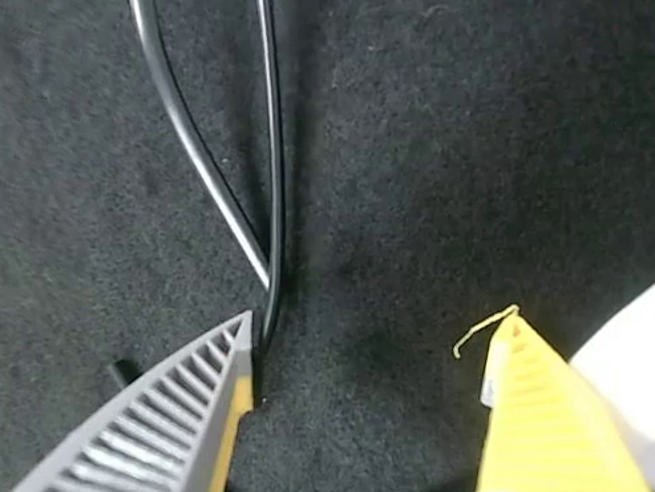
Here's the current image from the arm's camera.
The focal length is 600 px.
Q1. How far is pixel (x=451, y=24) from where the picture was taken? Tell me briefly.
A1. It's roughly 13.3 cm from the lens.

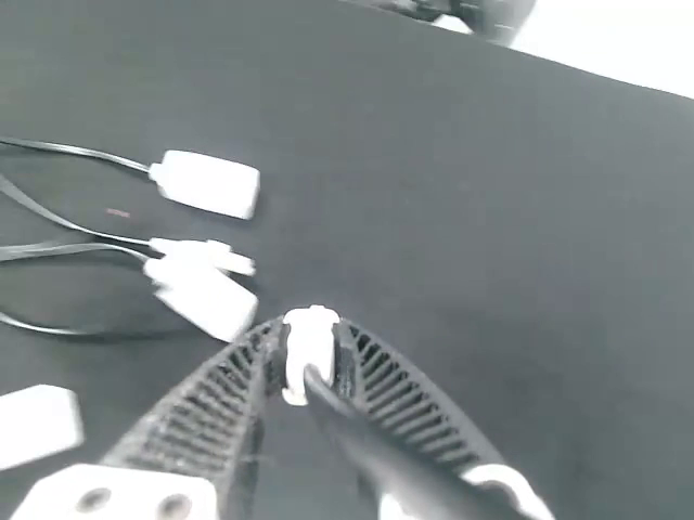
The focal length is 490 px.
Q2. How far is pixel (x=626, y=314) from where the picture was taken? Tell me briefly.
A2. It's roughly 33.6 cm from the lens.

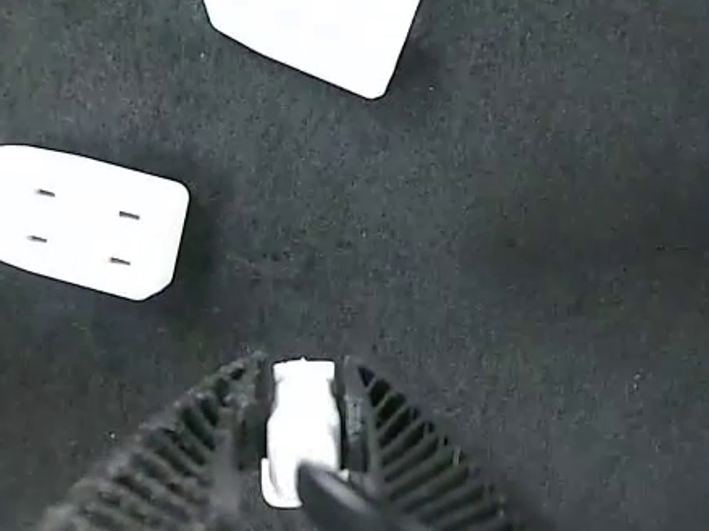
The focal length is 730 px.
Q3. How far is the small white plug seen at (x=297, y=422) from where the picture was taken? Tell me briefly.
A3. It's roughly 11.9 cm from the lens.

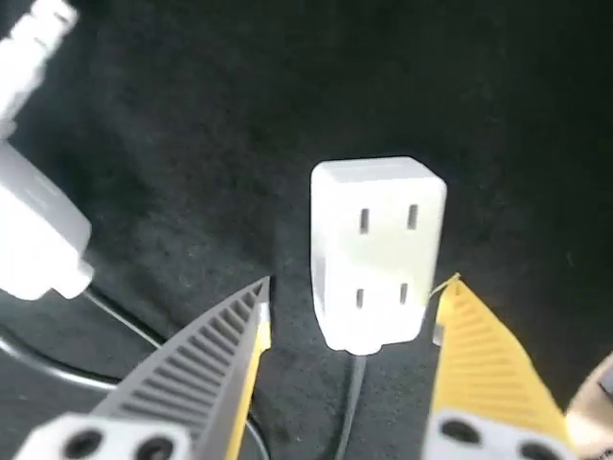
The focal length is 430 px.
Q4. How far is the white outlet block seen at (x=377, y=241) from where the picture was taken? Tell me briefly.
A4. It's roughly 11.2 cm from the lens.

